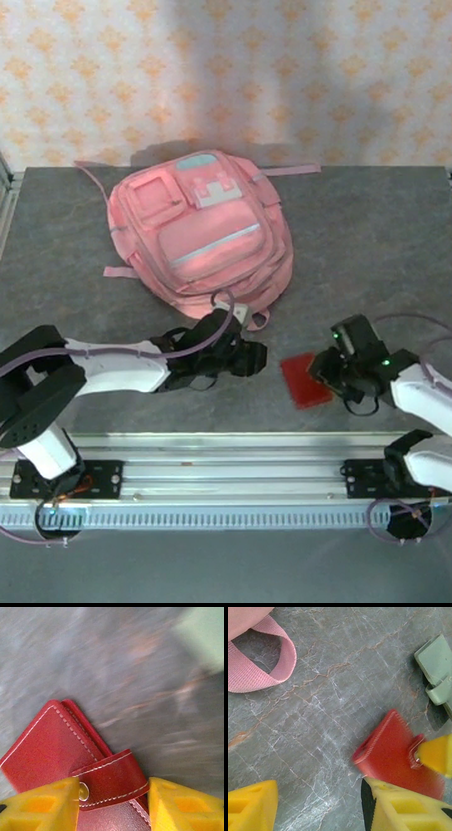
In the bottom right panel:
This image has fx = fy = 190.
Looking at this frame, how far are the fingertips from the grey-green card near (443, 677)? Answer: 0.22 m
